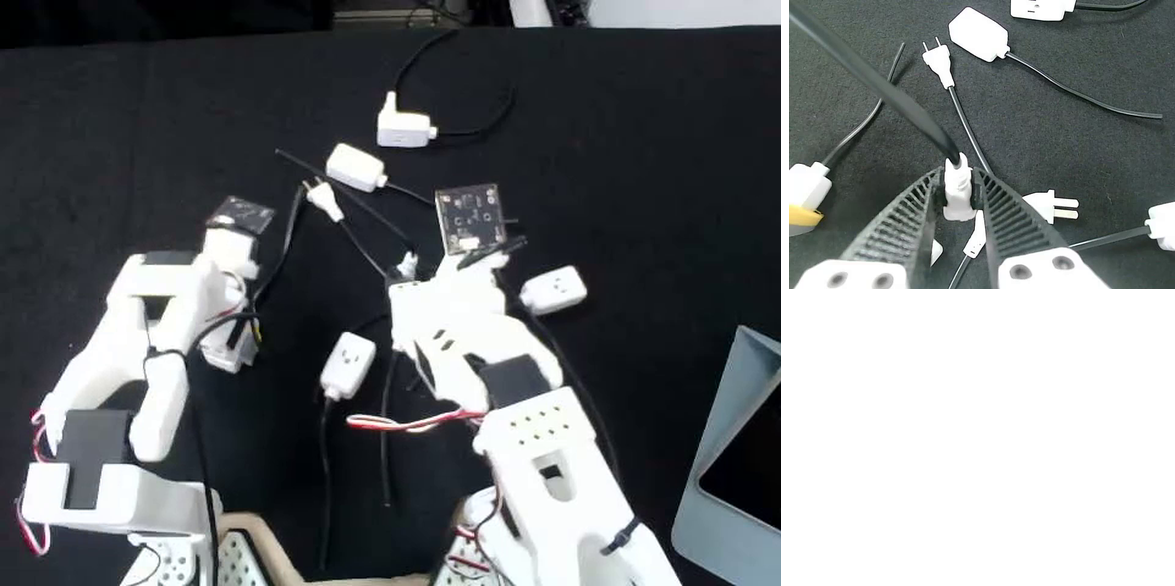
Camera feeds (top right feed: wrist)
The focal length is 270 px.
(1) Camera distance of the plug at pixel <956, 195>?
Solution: Estimated at 12.3 centimetres.
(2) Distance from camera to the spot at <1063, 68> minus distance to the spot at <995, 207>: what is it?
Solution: The gap is 13.6 centimetres.
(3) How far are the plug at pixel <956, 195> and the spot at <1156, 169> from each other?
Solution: approx 15.5 centimetres
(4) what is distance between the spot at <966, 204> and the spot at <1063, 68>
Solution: About 16.7 centimetres.
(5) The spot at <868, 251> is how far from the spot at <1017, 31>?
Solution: Around 23.9 centimetres.
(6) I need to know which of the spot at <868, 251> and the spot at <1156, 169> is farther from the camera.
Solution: That would be the spot at <1156, 169>.
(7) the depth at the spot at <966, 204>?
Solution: It's 12.7 centimetres away.
